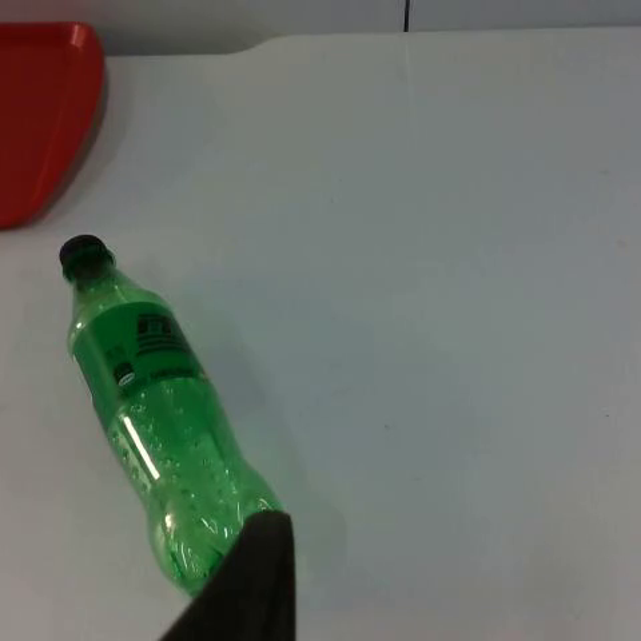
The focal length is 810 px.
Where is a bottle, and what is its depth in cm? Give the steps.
Pixel: (158, 406)
Edge pixels: (106, 431), (206, 375)
Size in the image = sqrt((206 - 106)^2 + (431 - 375)^2) = 115 px
Physical size: about 5.7 cm
Depth = focal length * physical size / size in the image = 810 * 5.7 / 115 = 40.1 cm
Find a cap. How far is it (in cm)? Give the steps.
Pixel: (83, 253)
Edge pixels: (61, 263), (105, 245)
Size in the image = sqrt((105 - 61)^2 + (263 - 245)^2) = 48 px
Physical size: about 2.8 cm
Depth = focal length * physical size / size in the image = 810 * 2.8 / 48 = 47.2 cm
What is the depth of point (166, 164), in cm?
61.0
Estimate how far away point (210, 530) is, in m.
0.360
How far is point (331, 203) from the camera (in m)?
0.579
